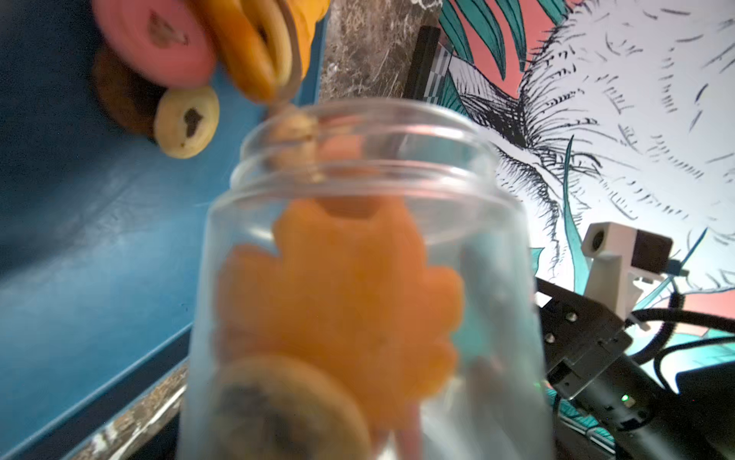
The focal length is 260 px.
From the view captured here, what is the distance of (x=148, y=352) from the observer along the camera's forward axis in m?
0.134

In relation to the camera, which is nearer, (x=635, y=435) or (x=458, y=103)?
(x=635, y=435)

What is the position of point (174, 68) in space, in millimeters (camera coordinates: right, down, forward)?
(-62, -48, 85)

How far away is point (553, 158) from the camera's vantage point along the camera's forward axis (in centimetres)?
46.5

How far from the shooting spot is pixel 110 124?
0.087m

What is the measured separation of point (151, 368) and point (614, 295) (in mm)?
325

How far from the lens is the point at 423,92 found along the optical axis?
372mm

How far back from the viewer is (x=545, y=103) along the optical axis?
17.49 inches

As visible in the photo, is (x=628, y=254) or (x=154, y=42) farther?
(x=628, y=254)

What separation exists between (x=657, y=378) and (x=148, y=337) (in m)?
0.374

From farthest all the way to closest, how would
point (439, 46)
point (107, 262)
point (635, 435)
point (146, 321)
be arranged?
point (439, 46) > point (635, 435) > point (146, 321) > point (107, 262)

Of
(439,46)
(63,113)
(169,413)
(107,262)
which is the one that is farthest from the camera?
(439,46)

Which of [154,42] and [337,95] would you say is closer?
[154,42]

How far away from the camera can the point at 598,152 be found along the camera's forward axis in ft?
1.431

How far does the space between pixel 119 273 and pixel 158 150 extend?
0.165 feet

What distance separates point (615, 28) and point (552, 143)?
162mm

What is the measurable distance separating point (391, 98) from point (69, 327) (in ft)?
1.150

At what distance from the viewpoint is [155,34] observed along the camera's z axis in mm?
80

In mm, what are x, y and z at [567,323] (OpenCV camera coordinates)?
(149, 68, 186)

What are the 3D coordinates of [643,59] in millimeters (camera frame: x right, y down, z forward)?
(420, -226, 381)

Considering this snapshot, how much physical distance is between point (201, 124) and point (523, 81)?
523 millimetres

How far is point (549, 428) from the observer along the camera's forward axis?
7.0cm

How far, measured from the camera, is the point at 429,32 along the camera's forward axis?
1.132ft
